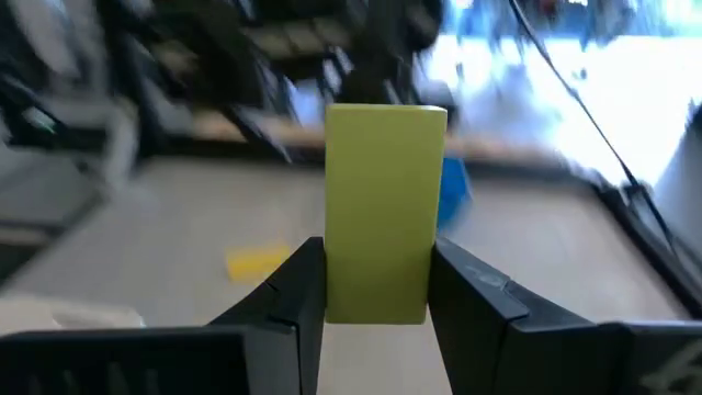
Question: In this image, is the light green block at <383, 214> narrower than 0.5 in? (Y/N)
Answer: N

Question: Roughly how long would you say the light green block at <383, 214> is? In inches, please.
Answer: ~2.3 in

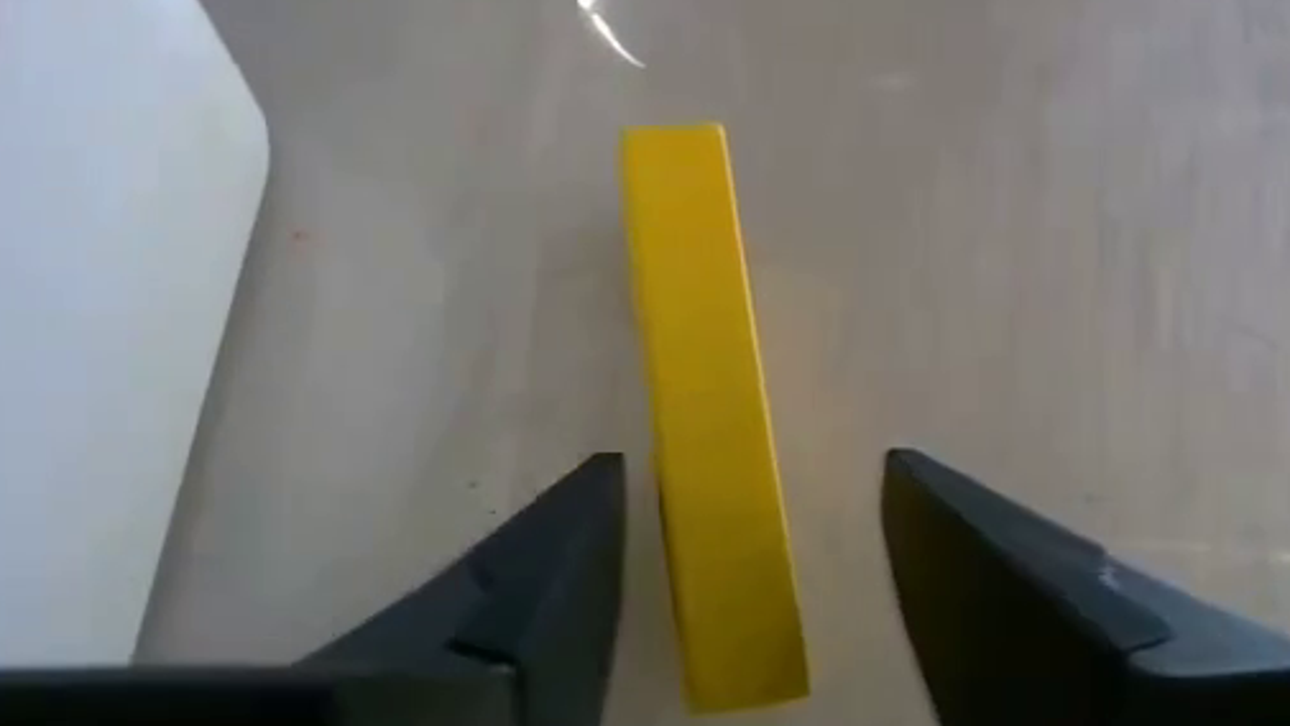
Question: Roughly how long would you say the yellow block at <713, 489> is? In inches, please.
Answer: ~2.8 in

